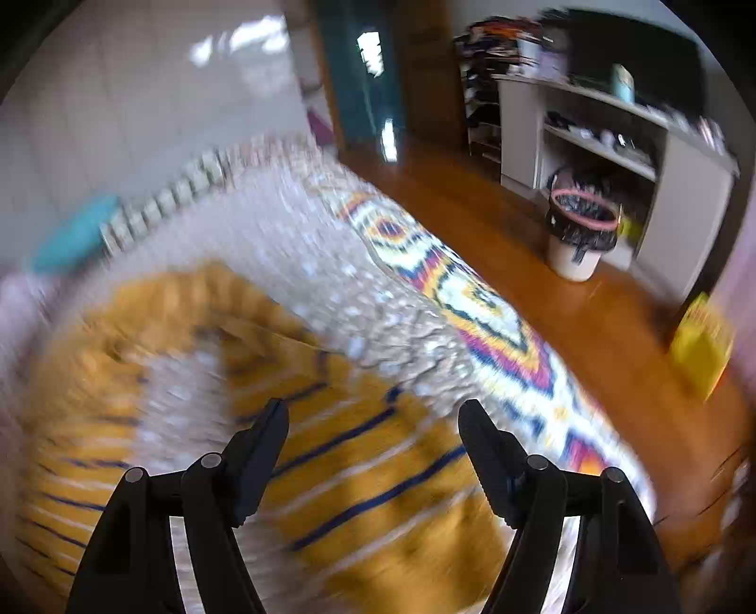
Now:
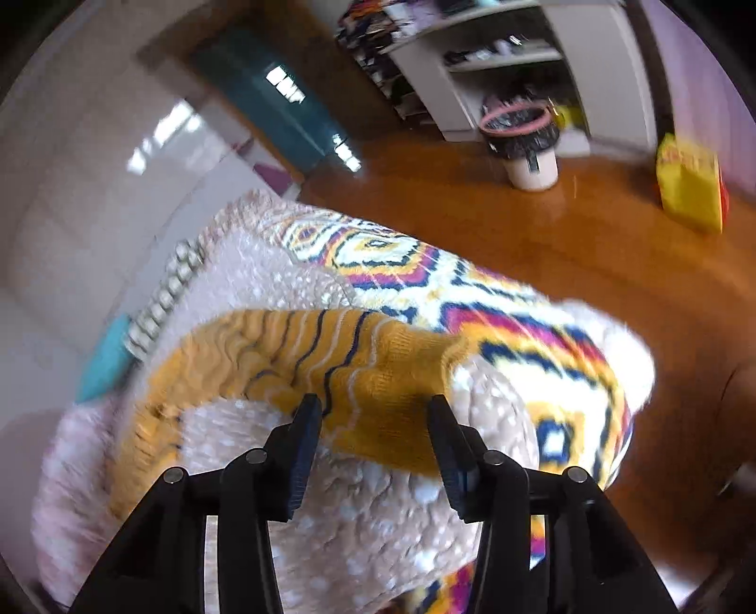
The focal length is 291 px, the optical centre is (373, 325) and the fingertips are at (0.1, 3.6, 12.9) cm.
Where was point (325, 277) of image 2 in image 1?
[430, 314]
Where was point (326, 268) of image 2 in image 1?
[427, 301]
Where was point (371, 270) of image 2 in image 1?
[488, 339]
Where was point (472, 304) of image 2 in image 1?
[588, 441]
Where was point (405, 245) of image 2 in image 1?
[509, 316]
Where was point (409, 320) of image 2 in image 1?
[534, 435]
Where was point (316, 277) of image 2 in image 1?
[415, 306]
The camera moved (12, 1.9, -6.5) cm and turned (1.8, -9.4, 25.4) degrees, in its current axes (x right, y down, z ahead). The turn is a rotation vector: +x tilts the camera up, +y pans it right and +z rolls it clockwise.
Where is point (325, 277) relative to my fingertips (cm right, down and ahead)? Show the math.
Same point in image 1: (430, 314)
Lens distortion: small
With the camera's turn undone = (430, 314) rotated by (-1.8, 9.4, -25.4) degrees = (471, 287)
Disparity in x = 471 - 325 = 146 px
Pixels from centre = 471 - 373 = 98 px
Depth = (focal length × move right - pixels from centre × move ahead) / disparity = (291 × 12 - 98 × (-6.5)) / 146 = (3492 - (-637)) / 146 = 4129 / 146 = 28.3 cm
Right of the camera ≈ -4.8 cm
Down from the camera ≈ -4.8 cm
Offset = (right, down, depth) - fingertips = (-4.8, -4.8, 28.3) - (0.1, 3.6, 12.9) = (-4.9, -8.4, 15.4) cm
Would closing now pinch that exact spot? no
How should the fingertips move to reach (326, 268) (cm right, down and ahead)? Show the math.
Same point in image 1: (427, 301)
Lens distortion: small
With the camera's turn undone = (427, 301) rotated by (-1.8, 9.4, -25.4) degrees = (462, 277)
Disparity in x = 462 - 326 = 136 px
Pixels from centre = 462 - 373 = 89 px
Depth = (focal length × move right - pixels from centre × move ahead) / disparity = (291 × 12 - 89 × (-6.5)) / 136 = (3492 - (-578.5)) / 136 = 4070.5 / 136 = 29.9 cm
Right of the camera = (x - centre x) × depth / focal length = (326 - 373) × 29.9 / 291 = -4.8 cm
Down from the camera = (y - centre y) × depth / focal length = (268 - 325) × 29.9 / 291 = -5.9 cm
Offset = (right, down, depth) - fingertips = (-4.8, -5.9, 29.9) - (0.1, 3.6, 12.9) = (-4.9, -9.5, 17.0) cm
Would closing now pinch that exact spot? no
